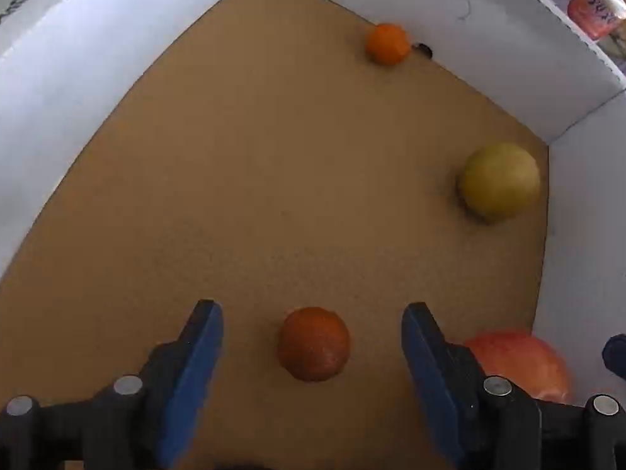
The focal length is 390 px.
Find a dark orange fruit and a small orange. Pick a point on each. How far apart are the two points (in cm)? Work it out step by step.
Dark orange fruit: pixel (312, 343), depth ≈ 14.8 cm
Small orange: pixel (386, 43), depth ≈ 24.4 cm
Gap in the image plane ≈ 17.3 cm
Depth gap = 24.4 − 14.8 = 9.6 cm
Total distance = √(gap in the image plane² + depth gap²) = √(17.3² + 9.6²) = 19.8 cm
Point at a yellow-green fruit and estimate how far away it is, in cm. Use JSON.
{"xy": [500, 182], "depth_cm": 21.1}
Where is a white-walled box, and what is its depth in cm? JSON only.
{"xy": [62, 96], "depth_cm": 13.4}
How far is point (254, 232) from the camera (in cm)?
19.3
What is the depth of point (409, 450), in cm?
17.6
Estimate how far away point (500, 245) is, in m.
0.240
